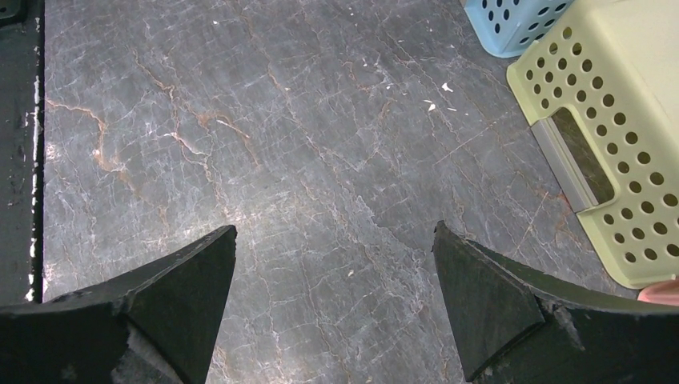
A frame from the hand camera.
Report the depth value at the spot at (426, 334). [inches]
9.6
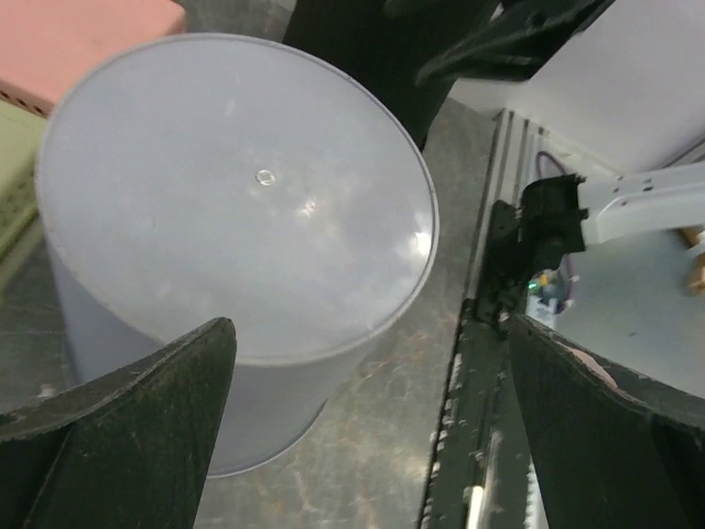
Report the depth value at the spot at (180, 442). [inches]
4.3
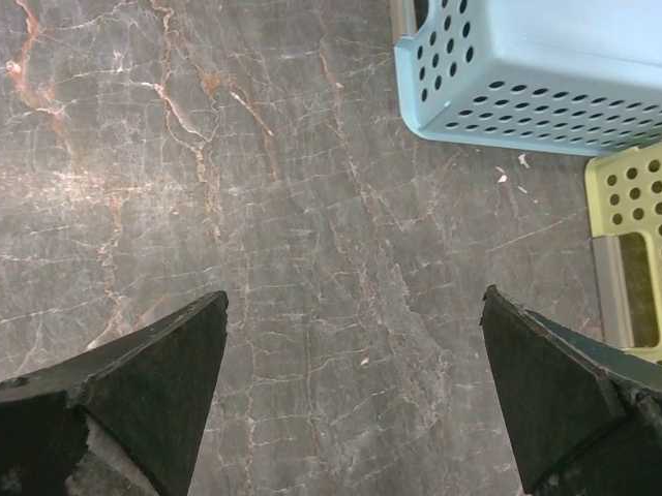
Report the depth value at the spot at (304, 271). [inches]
9.9
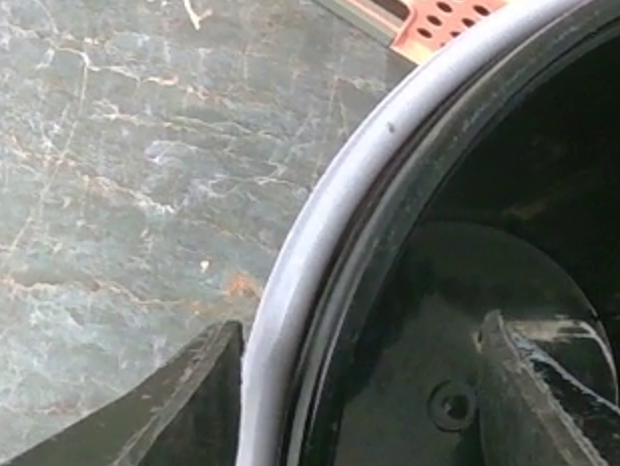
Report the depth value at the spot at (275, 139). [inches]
17.6
